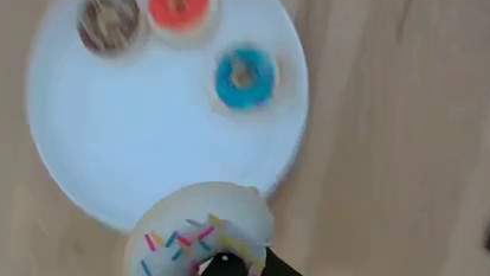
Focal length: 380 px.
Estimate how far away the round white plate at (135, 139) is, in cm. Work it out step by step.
True size ≈ 19.9 cm
Opposite edges: (27, 101), (307, 101)
Apparent size = 307 − 27 = 280 px
Depth = focal length × true size / apparent size = 380 × 19.9 / 280 = 27.0 cm
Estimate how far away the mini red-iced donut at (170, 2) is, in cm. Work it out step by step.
True size ≈ 4.2 cm
Opposite edges: (148, 2), (210, 2)
Apparent size = 210 − 148 = 62 px
Depth = focal length × true size / apparent size = 380 × 4.2 / 62 = 25.7 cm
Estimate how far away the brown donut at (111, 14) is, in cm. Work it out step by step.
True size ≈ 4.6 cm
Opposite edges: (80, 36), (138, 7)
Apparent size = √((138 − 80)² + (36 − 7)²) = 65 px
Depth = focal length × true size / apparent size = 380 × 4.6 / 65 = 26.9 cm
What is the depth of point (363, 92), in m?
0.273
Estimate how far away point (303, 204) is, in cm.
28.8
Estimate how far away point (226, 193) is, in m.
0.100
